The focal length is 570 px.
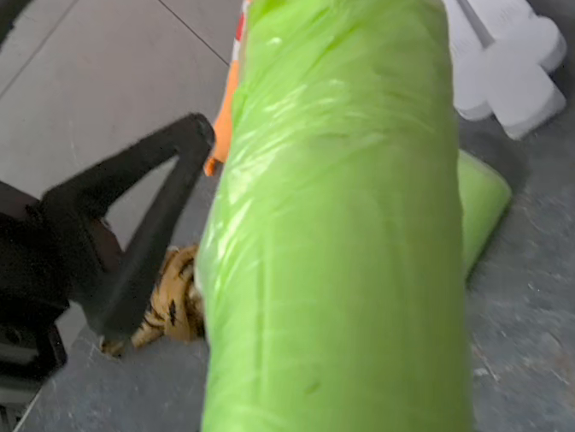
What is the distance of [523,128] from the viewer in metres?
0.33

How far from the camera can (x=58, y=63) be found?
637 mm

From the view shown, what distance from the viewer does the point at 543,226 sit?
1.018 feet

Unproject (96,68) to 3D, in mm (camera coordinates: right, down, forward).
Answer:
(-211, -159, 657)

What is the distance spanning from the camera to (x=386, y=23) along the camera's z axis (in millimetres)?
104

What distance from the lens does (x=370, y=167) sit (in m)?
0.09

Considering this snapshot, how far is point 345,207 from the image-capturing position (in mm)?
90

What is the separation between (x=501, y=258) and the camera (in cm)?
32.0

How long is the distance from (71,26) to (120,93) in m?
0.09

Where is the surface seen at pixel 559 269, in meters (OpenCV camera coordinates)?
(0.143, 0.025, 0.294)

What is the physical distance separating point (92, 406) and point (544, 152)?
431mm

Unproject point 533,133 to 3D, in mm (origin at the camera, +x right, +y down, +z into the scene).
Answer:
(153, -48, 339)

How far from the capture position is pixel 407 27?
0.10 metres

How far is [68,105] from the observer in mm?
655
